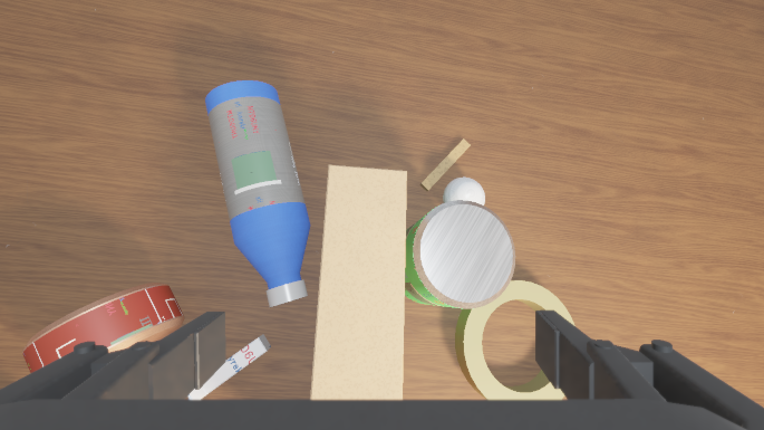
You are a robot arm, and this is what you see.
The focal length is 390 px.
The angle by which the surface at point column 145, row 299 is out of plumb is 34 degrees.
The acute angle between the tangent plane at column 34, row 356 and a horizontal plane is 38 degrees.
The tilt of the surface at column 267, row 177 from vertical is 76 degrees.
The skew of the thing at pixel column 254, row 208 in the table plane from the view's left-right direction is 74 degrees.
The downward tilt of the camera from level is 77 degrees.
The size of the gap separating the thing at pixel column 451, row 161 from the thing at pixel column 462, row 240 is 3.3 cm.
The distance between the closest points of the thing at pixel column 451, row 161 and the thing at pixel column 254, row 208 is 11.4 cm.
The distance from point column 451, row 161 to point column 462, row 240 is 14.3 cm.
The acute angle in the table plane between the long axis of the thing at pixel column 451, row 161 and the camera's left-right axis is 47 degrees.
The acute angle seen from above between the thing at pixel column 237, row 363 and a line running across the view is 35 degrees.
